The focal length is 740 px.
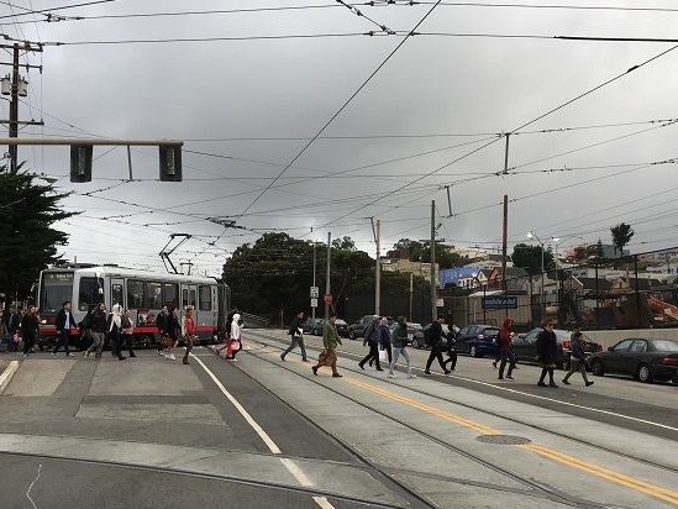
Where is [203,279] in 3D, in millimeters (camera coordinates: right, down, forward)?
(-6258, 1179, 34288)

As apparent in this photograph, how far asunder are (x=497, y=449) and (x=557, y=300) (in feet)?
99.7

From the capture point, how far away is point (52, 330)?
91.1ft

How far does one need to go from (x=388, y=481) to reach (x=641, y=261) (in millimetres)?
26266

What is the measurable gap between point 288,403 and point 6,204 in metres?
22.1

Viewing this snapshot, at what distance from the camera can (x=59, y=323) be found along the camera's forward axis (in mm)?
23872

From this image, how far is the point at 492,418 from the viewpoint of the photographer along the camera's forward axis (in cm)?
1274

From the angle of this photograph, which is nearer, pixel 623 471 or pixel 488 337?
pixel 623 471

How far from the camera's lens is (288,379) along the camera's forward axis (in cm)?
1868

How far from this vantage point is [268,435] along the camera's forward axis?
10.6 m

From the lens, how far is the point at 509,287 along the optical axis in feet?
146

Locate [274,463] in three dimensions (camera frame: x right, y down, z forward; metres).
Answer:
(-0.75, 2.45, 8.60)

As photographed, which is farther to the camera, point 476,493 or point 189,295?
point 189,295

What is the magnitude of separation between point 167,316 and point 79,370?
17.1ft

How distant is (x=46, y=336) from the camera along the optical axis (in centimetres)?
2788

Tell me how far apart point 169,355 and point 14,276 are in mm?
13318

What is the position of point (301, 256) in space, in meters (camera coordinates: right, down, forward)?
(-3.89, 0.23, 78.19)

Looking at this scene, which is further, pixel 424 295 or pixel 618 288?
pixel 424 295

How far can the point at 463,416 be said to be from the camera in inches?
504

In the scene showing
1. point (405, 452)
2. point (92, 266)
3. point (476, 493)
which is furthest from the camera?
point (92, 266)

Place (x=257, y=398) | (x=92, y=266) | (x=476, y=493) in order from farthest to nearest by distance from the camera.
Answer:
(x=92, y=266) → (x=257, y=398) → (x=476, y=493)

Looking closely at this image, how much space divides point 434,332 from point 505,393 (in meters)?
4.58

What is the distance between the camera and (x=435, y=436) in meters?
10.7
